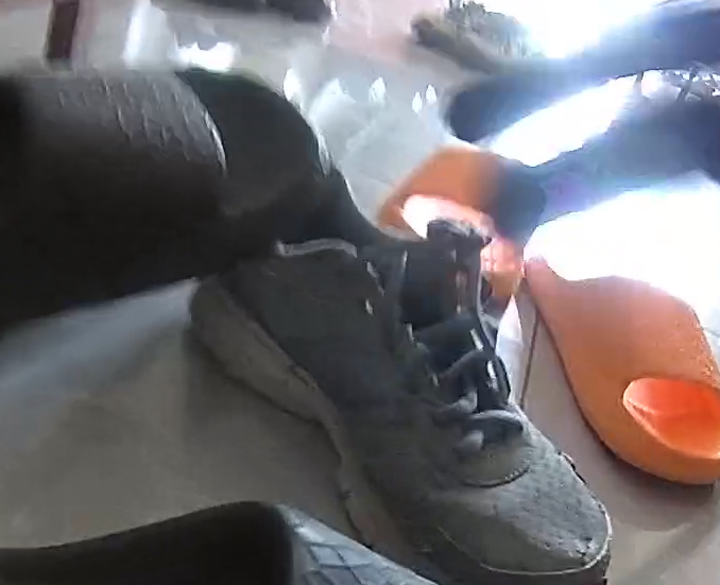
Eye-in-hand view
Give an estimate of the distance between point (355,363) and point (513,45). [centimeters] Just the number. 104.5
Can you tell me whether point (88,220) or point (513,45) is closer to the camera? point (88,220)
point (459,242) or point (680,327) nearer to camera point (459,242)
From point (680,327), how far is point (88,220)? [centimeters] Just the number. 32.3
